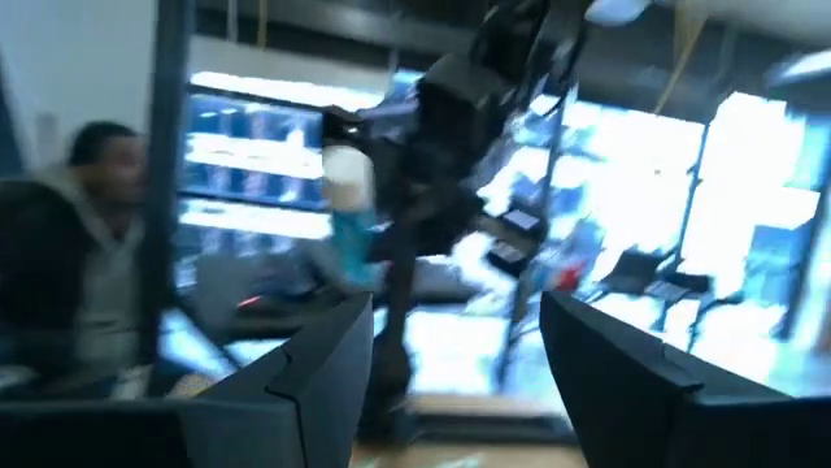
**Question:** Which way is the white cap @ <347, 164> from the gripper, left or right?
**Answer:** left

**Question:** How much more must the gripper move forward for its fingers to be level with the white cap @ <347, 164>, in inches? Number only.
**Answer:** 3.5

